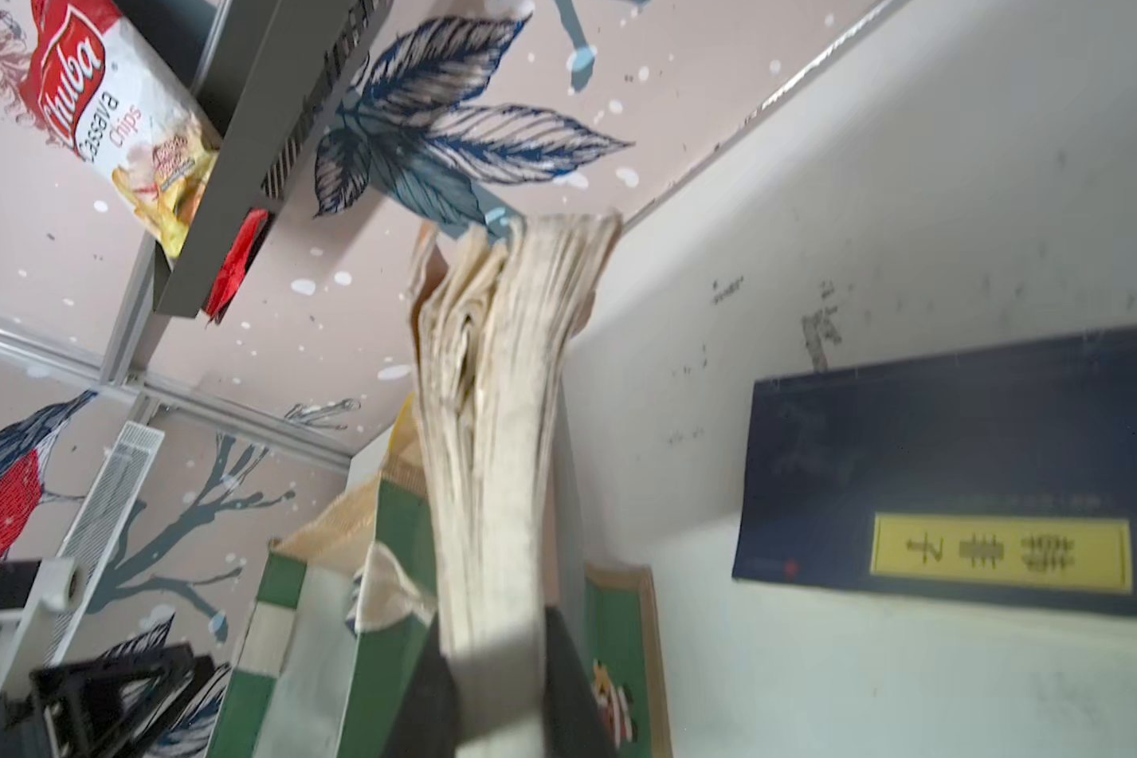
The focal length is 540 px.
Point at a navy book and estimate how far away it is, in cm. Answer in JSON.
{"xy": [962, 484], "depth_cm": 26.3}
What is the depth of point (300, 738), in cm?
36.6
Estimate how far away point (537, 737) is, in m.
0.073
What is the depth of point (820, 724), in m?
0.285
